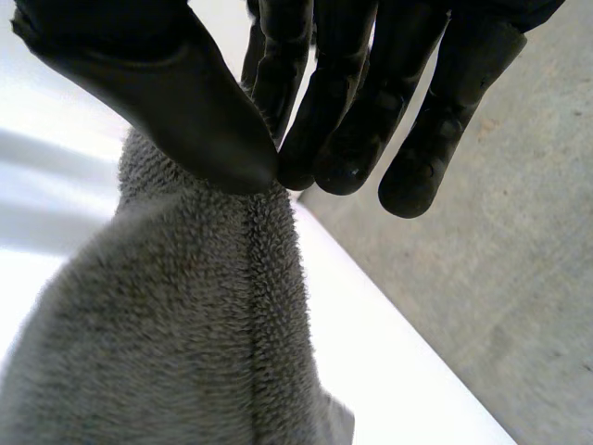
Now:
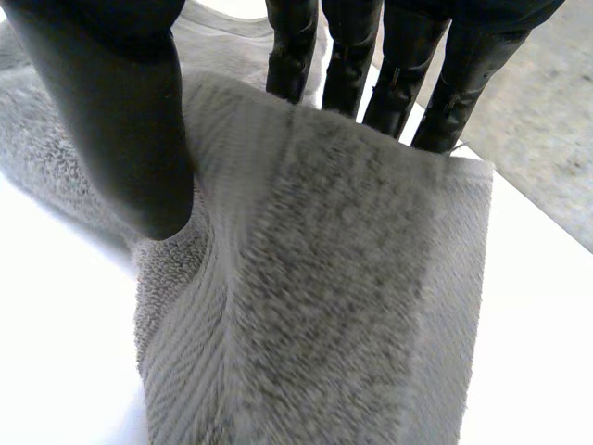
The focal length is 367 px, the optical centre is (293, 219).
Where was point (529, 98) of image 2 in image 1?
[536, 371]
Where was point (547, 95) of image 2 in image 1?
[553, 372]
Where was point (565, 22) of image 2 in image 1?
[560, 313]
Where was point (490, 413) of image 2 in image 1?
out of view
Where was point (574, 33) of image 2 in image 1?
[570, 325]
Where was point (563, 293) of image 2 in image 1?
out of view
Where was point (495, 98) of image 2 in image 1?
[503, 361]
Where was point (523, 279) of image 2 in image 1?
out of view
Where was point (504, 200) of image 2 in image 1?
out of view
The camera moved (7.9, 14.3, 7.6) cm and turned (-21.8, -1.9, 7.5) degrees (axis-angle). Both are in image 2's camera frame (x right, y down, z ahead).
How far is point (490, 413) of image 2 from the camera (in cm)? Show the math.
Same point in image 1: out of view, so can't triangulate
Depth ≈ 30.2 cm
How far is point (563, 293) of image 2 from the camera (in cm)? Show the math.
Same point in image 1: out of view, so can't triangulate
Depth ≈ 40.1 cm
